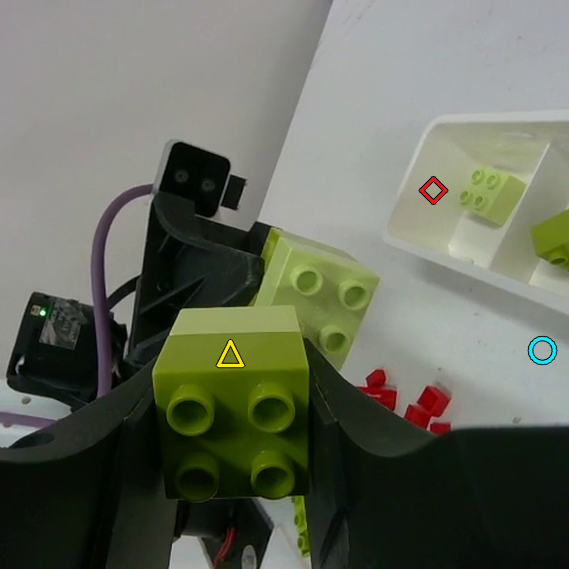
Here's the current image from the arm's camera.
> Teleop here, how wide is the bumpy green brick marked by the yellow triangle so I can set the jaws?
31 millimetres.
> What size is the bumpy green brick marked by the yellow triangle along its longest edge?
47 millimetres.
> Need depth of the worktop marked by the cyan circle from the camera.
279 millimetres.
